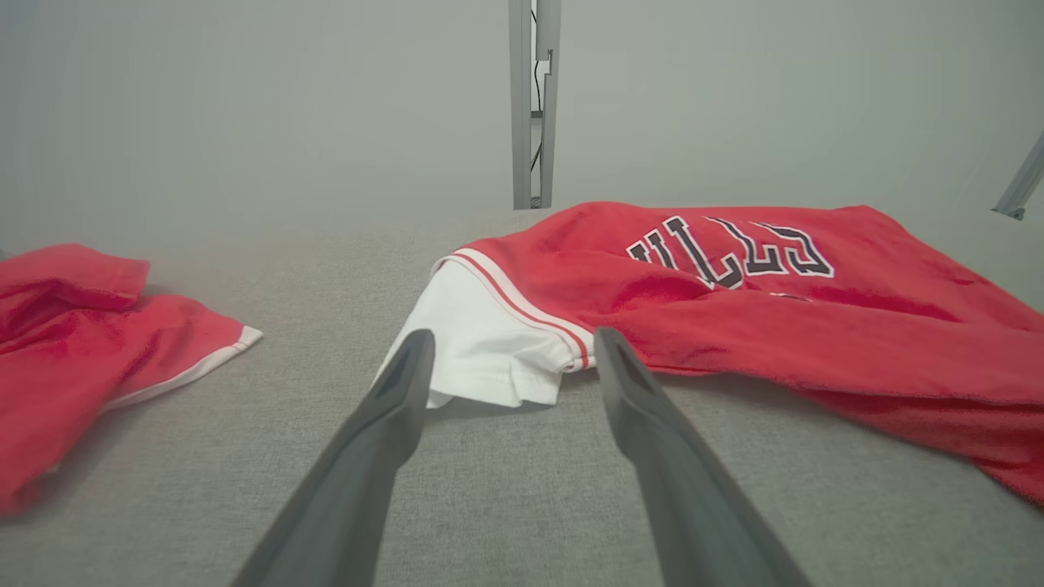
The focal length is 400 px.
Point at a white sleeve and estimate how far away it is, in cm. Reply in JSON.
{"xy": [502, 359], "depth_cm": 20.4}
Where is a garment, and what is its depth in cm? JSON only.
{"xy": [103, 345], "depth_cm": 22.7}
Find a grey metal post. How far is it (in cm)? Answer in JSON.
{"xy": [519, 29], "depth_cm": 57.5}
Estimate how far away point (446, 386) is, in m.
0.19
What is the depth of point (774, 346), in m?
0.19
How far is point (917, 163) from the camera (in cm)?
72.7
